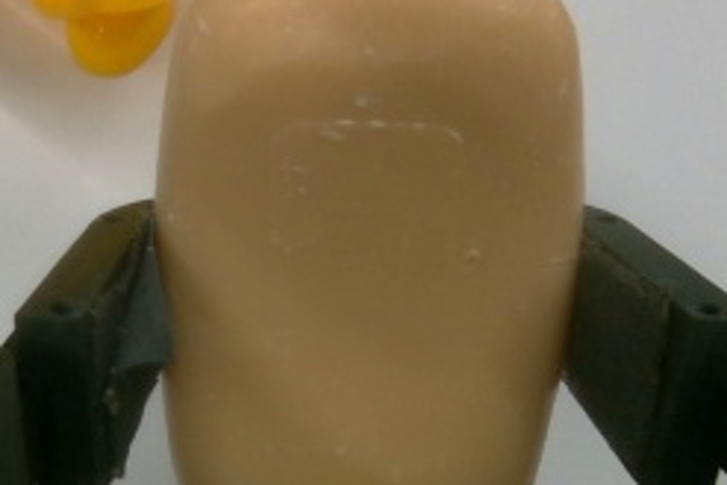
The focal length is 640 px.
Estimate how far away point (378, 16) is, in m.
0.07
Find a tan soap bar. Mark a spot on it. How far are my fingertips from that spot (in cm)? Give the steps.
Where the fingertips would meet: pixel (340, 236), depth ≈ 11.2 cm
Tan soap bar: pixel (372, 169), depth ≈ 7.4 cm
Forward = object depth - fingertip depth = 7.4 - 11.2 = -3.8 cm
Right of the fingertips ≈ 0.1 cm
Down from the fingertips ≈ -1.0 cm
Total distance = √(forward² + right² + down²) = √((-3.8)² + 0.1² + (-1.0)²) = 3.9 cm
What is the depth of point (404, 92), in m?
0.07
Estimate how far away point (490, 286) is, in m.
0.08
